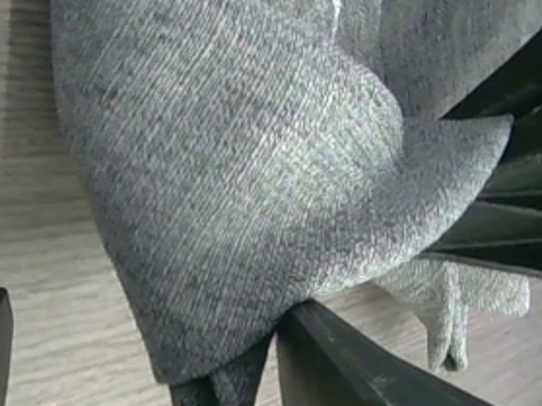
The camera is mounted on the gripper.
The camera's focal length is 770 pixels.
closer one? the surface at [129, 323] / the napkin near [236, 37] The napkin near [236, 37] is nearer.
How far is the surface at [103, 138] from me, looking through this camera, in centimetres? Somewhere near 14 centimetres.
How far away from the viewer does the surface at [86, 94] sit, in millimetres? 139 millimetres from the camera.
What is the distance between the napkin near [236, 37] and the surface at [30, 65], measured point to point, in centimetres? ~4 centimetres
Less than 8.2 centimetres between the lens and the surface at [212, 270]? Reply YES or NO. NO
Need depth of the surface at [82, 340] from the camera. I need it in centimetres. About 18 centimetres from the camera.
